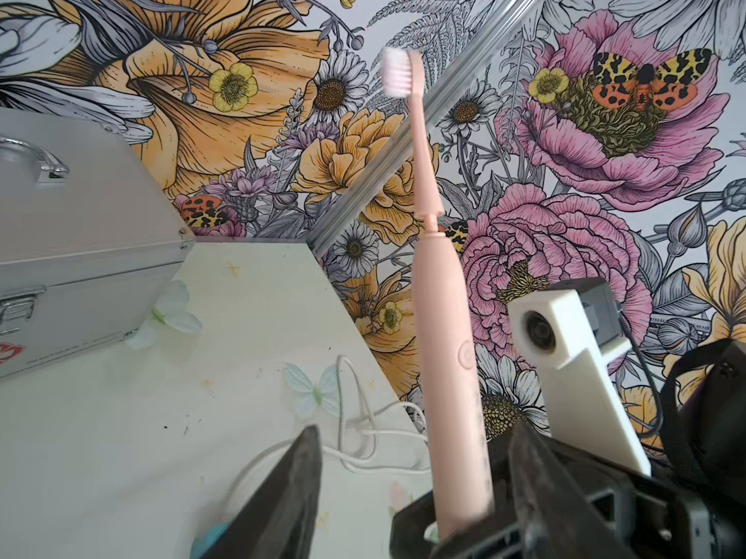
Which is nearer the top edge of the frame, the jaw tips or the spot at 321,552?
The jaw tips.
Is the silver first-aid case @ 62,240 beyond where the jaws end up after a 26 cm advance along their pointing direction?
No.
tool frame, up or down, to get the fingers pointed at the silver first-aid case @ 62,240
Down.
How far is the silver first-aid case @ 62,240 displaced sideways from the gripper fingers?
27.1 cm to the left.
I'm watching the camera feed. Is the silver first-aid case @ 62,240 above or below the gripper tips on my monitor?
Above.
